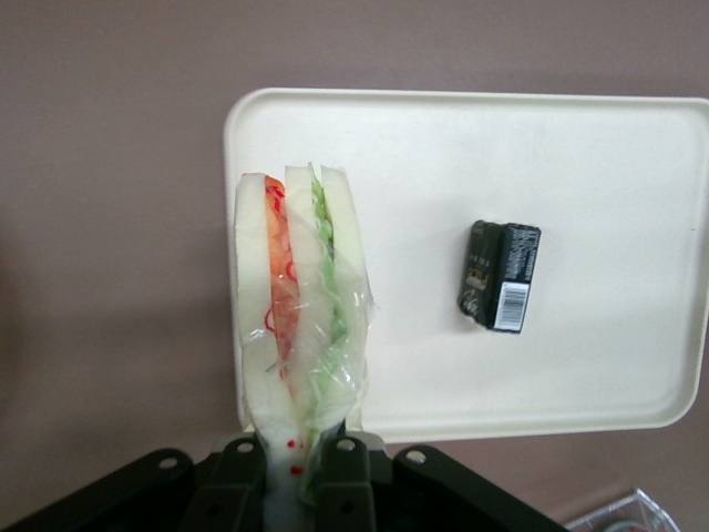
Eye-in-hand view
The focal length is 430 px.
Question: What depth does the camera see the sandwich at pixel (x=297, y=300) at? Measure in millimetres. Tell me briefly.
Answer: About 153 millimeters from the camera.

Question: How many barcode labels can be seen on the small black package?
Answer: One

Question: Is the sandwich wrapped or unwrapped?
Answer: The sandwich is wrapped in clear plastic.

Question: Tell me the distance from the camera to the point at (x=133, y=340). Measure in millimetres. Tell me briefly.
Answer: It's 322 millimeters away.

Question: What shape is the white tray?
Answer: A rectangle with rounded corners

